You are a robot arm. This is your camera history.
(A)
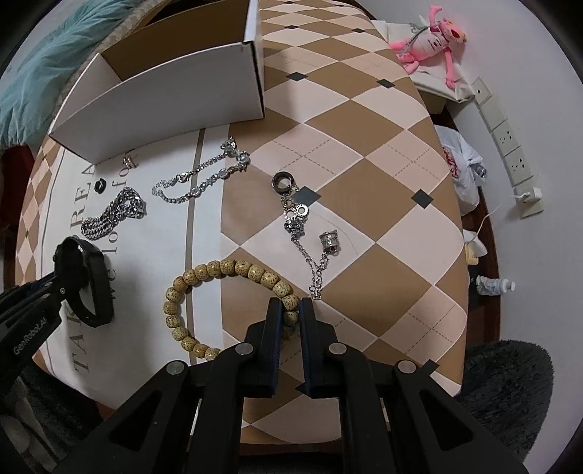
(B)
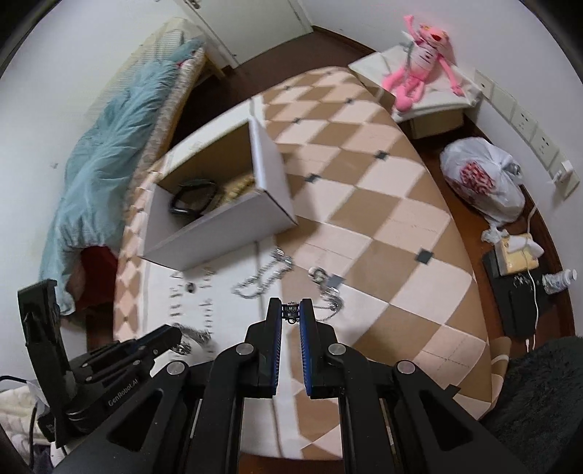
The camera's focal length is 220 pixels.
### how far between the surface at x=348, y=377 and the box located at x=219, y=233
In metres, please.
Approx. 0.19 metres

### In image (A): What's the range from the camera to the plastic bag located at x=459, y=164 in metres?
Approx. 0.42 metres

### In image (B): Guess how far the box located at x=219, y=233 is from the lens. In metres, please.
Approx. 0.22 metres

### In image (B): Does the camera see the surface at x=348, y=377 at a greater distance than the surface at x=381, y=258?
No

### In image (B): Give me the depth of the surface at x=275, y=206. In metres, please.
Approx. 0.20 metres

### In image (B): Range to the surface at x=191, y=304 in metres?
Approx. 0.26 metres

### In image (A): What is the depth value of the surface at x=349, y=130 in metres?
Approx. 0.15 metres

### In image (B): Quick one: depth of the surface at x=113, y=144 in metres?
Approx. 0.49 metres

